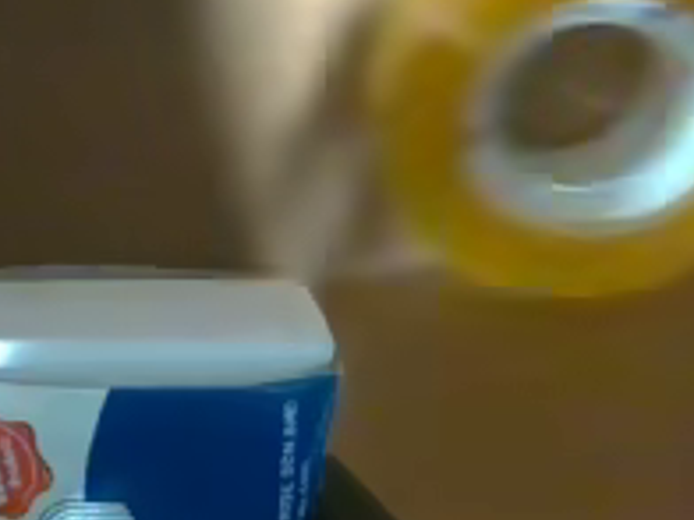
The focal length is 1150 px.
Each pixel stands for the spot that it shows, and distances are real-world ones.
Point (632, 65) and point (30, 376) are 0.12 m apart.
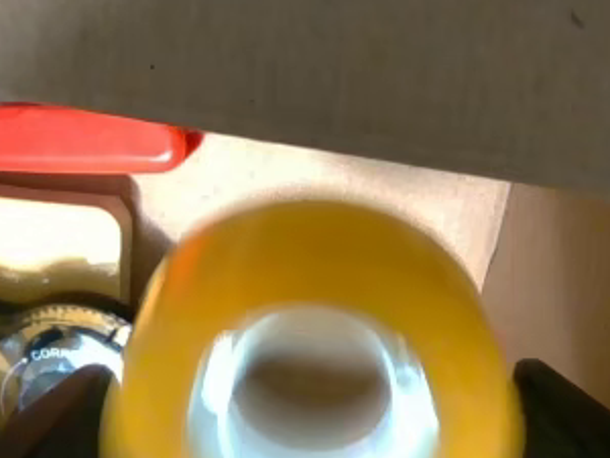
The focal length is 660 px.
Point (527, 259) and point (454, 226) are 0.03 m apart.
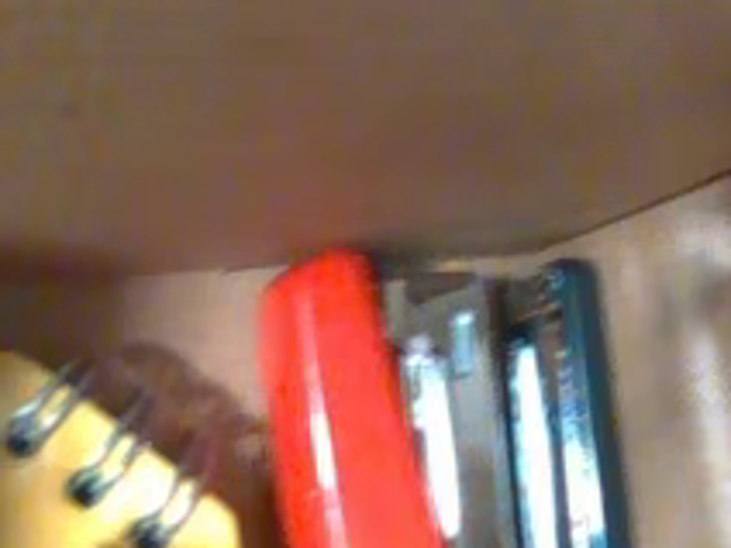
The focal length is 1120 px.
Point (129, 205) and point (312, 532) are 0.04 m apart.
